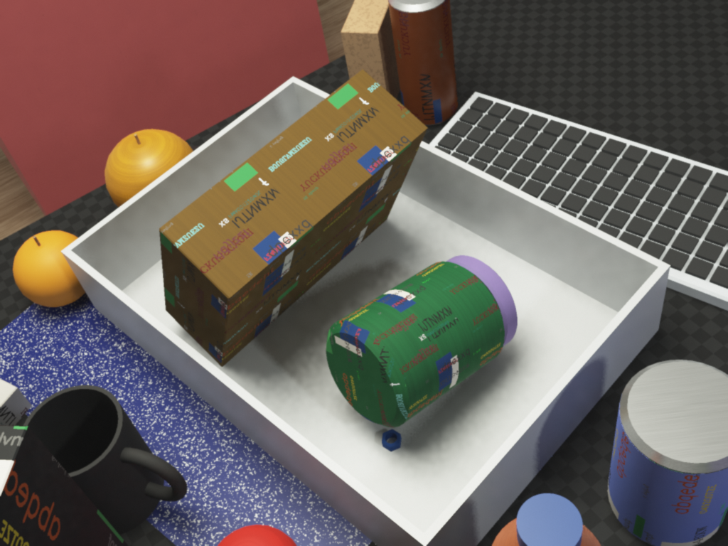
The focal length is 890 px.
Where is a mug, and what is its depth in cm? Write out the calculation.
Pixel: (117, 471)
Opposite edges: (54, 394), (154, 509)
Span in the image = sqrt((154 - 54)^2 + (509 - 394)^2) = 152 px
Actual span: about 10.8 cm
Depth = focal length * actual span / span in the image = 890 * 10.8 / 152 = 63.2 cm
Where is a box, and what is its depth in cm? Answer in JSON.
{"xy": [286, 216], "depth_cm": 59.5}
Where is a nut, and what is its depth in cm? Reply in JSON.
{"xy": [389, 435], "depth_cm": 63.6}
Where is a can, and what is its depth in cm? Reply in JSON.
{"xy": [672, 453], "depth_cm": 48.6}
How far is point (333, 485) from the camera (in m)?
0.569
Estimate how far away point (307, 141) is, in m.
0.620
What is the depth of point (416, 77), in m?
0.806
